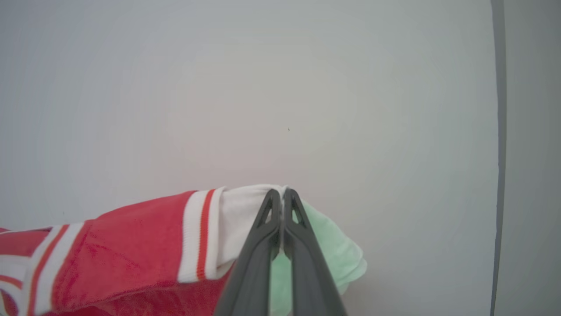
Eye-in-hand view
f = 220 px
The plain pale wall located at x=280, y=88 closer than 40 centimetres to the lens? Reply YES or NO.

YES

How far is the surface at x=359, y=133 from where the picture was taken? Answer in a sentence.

The camera is 27.9 centimetres from the surface at x=359, y=133.

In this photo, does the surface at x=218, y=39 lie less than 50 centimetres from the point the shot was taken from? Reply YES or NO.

YES

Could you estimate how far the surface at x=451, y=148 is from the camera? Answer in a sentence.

Its depth is about 27.1 centimetres.

